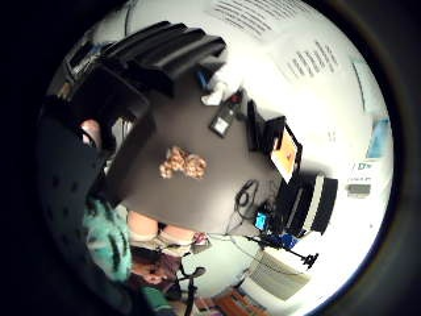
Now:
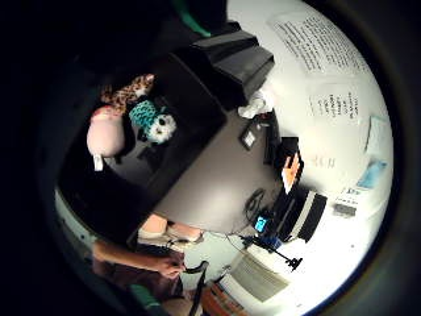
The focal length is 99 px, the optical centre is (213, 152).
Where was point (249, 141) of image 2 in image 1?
[220, 128]
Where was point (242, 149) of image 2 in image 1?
[216, 138]
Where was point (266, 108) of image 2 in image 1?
[231, 90]
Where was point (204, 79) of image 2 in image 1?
[147, 77]
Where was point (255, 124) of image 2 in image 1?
[226, 109]
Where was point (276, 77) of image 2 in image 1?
[237, 57]
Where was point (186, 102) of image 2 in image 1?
[132, 100]
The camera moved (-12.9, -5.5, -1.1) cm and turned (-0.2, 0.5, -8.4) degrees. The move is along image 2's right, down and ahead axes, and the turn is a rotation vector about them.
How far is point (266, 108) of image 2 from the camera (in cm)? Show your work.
Same point in image 1: (231, 90)
Lens distortion: too large to triangulate
Depth ≈ 38.5 cm
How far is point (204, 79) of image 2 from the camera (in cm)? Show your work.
Same point in image 1: (147, 77)
Lens distortion: too large to triangulate
Depth ≈ 20.2 cm
